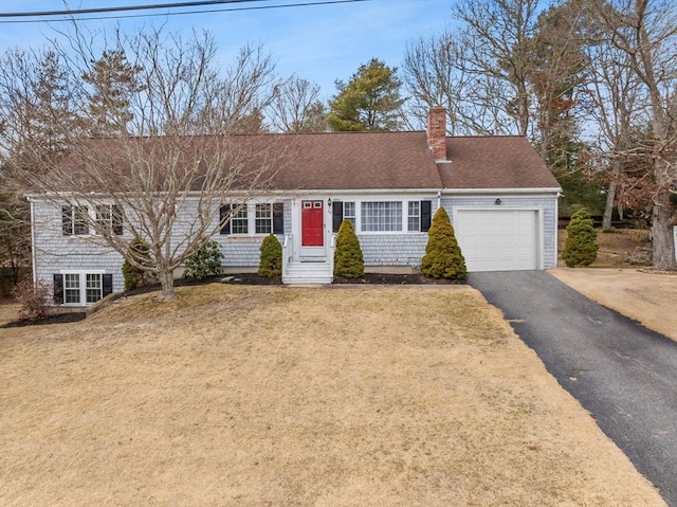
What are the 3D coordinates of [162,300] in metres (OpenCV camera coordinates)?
(-4.65, 1.23, 11.98)

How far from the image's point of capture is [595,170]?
19.0 m

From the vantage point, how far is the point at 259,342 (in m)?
8.38

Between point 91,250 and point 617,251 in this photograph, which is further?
point 617,251

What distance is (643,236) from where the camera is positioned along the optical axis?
78.7ft

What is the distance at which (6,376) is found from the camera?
7.22 metres

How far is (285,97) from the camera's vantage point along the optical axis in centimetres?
2922

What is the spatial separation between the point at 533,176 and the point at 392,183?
502 centimetres

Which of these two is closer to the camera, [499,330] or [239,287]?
[499,330]

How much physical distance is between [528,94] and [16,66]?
81.7ft

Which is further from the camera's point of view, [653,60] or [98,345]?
[653,60]

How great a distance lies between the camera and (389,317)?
9688mm

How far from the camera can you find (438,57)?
30125mm

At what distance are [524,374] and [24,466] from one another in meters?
6.31

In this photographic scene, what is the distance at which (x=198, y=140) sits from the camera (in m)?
12.3

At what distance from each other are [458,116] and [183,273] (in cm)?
2163

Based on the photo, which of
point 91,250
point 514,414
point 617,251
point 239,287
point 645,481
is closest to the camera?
point 645,481

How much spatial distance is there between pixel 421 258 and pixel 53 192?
405 inches

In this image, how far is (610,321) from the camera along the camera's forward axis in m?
9.34

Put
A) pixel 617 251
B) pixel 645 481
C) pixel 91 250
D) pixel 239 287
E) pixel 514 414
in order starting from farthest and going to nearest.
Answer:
1. pixel 617 251
2. pixel 91 250
3. pixel 239 287
4. pixel 514 414
5. pixel 645 481

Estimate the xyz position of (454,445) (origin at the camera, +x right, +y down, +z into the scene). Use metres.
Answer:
(1.24, 2.05, 4.87)

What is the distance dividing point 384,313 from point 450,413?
14.4 feet

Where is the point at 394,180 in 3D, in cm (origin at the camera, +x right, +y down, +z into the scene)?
(184, -241, 1502)
